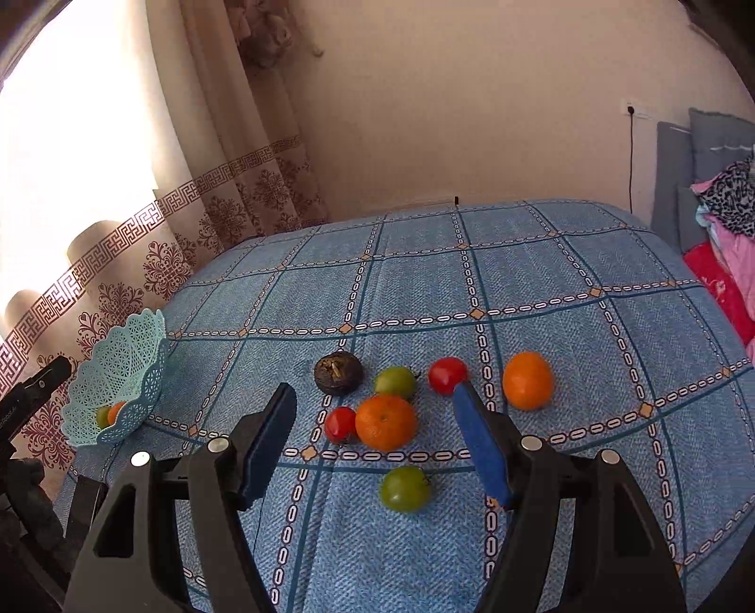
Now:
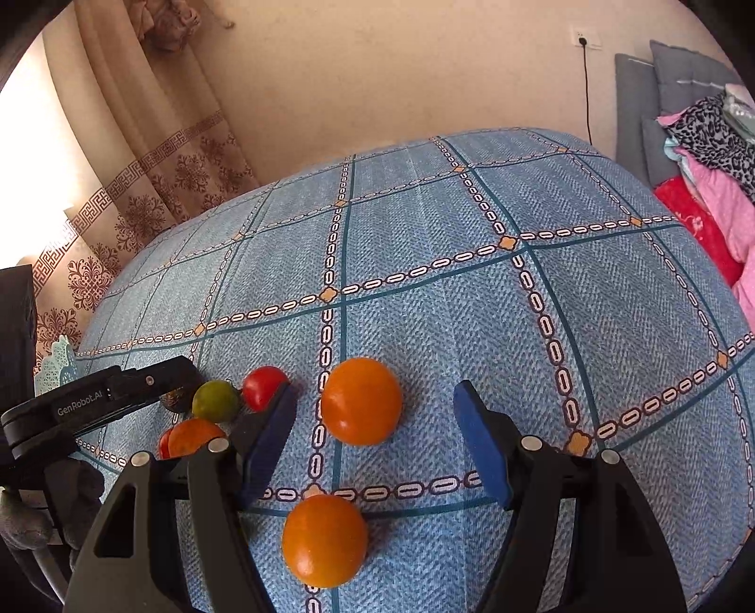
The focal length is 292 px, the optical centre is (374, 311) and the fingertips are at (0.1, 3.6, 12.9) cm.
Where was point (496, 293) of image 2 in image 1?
[592, 323]
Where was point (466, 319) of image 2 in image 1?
[577, 337]
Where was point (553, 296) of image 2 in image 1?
[624, 327]
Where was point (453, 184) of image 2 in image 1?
[550, 246]
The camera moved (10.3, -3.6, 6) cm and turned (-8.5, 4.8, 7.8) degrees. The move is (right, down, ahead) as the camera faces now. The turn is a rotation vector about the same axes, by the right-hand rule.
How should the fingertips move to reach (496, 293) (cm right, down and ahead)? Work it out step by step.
Same point in image 1: (592, 323)
Lens distortion: too large to triangulate
Depth by eye ≈ 16.0 cm
Right of the camera ≈ 7.2 cm
Down from the camera ≈ -1.0 cm
From the fingertips = (right, down, depth) - fingertips = (7.2, -1.0, 16.0) - (0.1, 3.6, 12.9) = (7.1, -4.6, 3.1) cm
Between the fingers? no
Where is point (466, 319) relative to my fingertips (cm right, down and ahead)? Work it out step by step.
Same point in image 1: (577, 337)
Lens distortion: too large to triangulate
Depth by eye ≈ 15.6 cm
Right of the camera ≈ 5.1 cm
Down from the camera ≈ 0.5 cm
From the fingertips = (right, down, depth) - fingertips = (5.1, 0.5, 15.6) - (0.1, 3.6, 12.9) = (5.0, -3.1, 2.7) cm
Between the fingers? no
